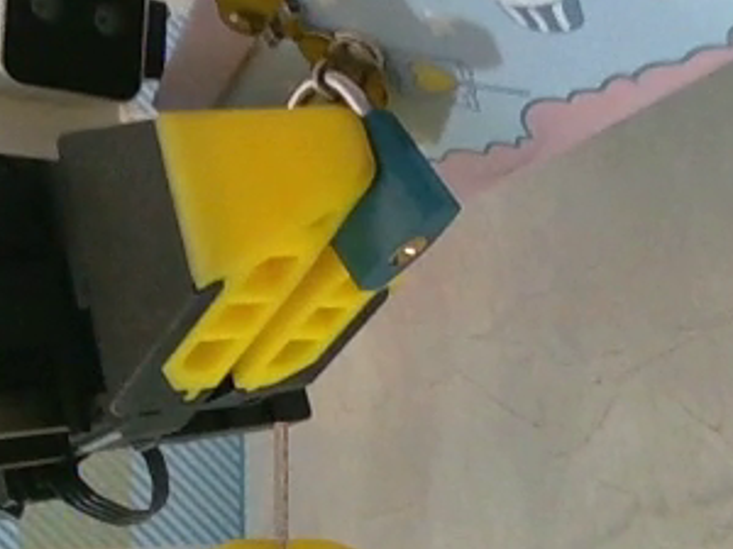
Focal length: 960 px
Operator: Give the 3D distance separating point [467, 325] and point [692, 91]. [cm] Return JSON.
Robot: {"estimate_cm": 14.1}
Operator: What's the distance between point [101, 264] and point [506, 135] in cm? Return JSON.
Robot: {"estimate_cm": 8.2}
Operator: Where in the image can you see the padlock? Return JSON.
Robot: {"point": [404, 208]}
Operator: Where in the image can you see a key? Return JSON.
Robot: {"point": [345, 67]}
